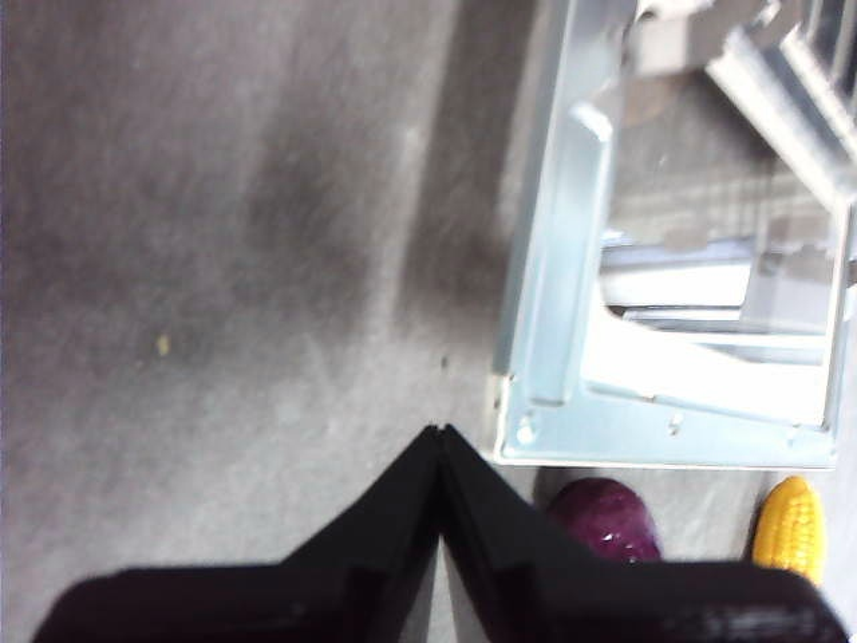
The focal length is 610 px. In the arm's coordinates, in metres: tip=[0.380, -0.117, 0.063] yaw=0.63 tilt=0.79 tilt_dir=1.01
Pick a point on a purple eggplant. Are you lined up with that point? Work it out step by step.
Purple eggplant: at (605, 516)
Where the gripper would land if lowered vertically: (313, 424)
Gap right in the image ~ 0.101 m
Gap up in the image ~ -0.046 m
Image right, in the arm's axes = (cos(yaw), sin(yaw)) = (cos(0.63), sin(0.63)) = (0.808, 0.589)
Image up, in the arm's axes = (-sin(yaw), cos(yaw)) = (-0.589, 0.808)
Move = gap right * image right + gap up * image up = 0.101 * (0.808, 0.589) + (-0.046) * (-0.589, 0.808) = (0.109, 0.022) m
Goal = tip + move = (0.380, -0.117) + (0.109, 0.022) = (0.489, -0.095) m
Distance to move = sqrt(0.109**2 + 0.022**2) = 0.111 m
Lined up (within 0.02 m)? 0.111 >= 0.02, so no
